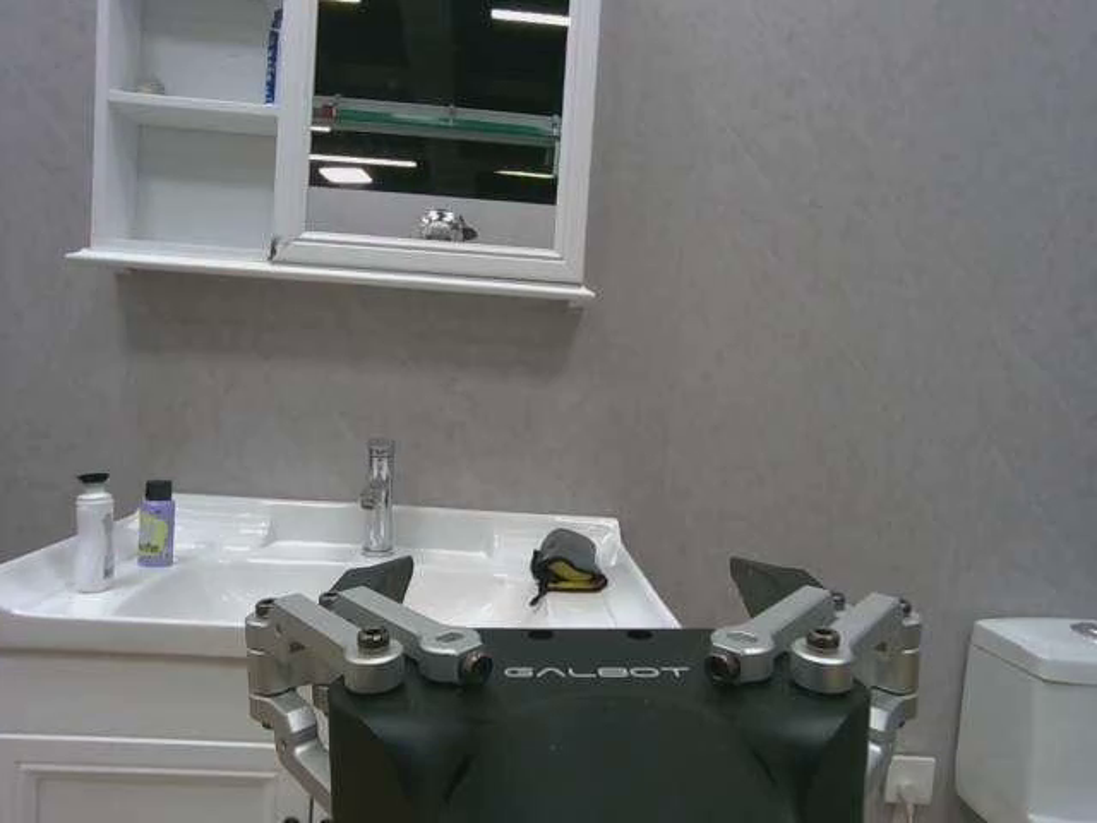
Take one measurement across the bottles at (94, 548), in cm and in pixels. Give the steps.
True size ~ 15.0 cm
Endpoints: (94, 474), (94, 592)
Size in pixels = 592 - 474 = 118 px
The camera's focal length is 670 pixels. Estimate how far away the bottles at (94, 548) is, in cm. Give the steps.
Distance from the camera = focal length * true size / size in pixels = 670 * 15.0 / 118 = 85.2 cm
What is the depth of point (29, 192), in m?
1.11
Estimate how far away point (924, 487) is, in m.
1.22
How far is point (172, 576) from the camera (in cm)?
93.7
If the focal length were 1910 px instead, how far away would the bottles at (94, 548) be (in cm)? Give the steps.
Distance from the camera = focal length * true size / size in pixels = 1910 * 15.0 / 118 = 242.8 cm
